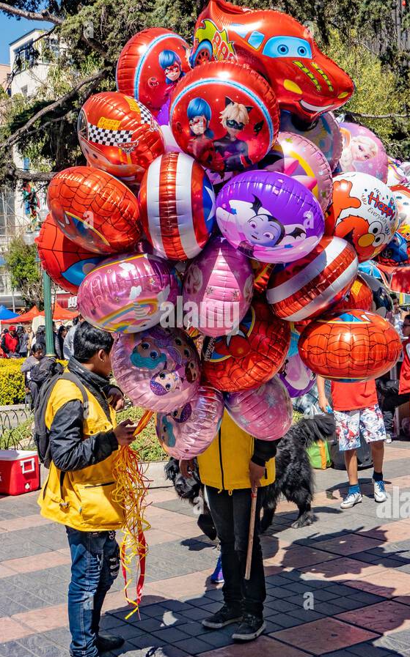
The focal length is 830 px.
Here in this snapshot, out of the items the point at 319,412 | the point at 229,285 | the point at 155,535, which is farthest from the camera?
the point at 319,412

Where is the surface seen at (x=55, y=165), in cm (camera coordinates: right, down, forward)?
(-267, -290, 1493)

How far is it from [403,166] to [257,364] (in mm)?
1837

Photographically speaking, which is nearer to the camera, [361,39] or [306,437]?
[306,437]

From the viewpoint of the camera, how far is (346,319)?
145 inches

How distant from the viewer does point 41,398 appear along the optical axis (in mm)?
4299

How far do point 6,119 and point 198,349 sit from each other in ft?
43.9

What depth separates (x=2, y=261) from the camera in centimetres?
6475

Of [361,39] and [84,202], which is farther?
[361,39]

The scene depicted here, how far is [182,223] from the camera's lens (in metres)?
3.45

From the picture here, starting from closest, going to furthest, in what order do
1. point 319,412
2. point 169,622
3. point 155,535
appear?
point 169,622 < point 155,535 < point 319,412

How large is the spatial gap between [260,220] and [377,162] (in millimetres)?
1198

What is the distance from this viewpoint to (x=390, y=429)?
11.8m

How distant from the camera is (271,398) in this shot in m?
4.00

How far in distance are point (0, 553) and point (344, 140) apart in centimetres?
444

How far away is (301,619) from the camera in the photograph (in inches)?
195

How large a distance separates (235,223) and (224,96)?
52 cm

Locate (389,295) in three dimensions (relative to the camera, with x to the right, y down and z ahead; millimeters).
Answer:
(1128, -202, 5120)

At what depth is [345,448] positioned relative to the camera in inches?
299

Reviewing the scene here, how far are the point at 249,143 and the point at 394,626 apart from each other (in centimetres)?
295

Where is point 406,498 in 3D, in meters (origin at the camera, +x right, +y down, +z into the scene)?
(1.92, 1.62, 7.89)

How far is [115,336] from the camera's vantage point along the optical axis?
163 inches
